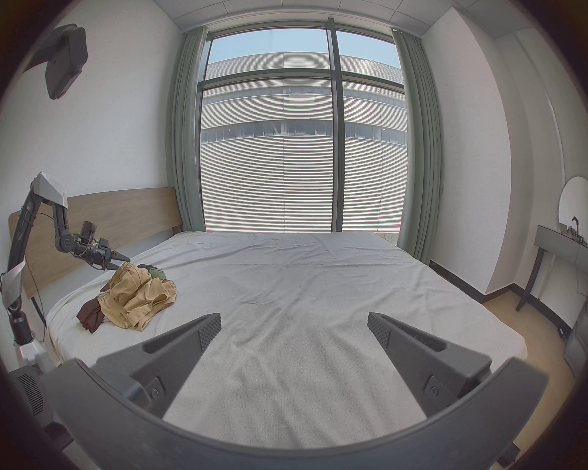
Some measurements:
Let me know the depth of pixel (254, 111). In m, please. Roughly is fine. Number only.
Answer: 1.3
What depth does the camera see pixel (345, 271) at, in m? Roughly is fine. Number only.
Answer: 0.7
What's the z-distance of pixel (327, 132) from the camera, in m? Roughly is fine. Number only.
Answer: 1.4
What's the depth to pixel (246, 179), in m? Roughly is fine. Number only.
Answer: 1.5
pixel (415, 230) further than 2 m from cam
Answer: No
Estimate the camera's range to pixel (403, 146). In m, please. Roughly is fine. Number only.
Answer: 1.3
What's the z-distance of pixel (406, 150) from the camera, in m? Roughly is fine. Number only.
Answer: 1.3
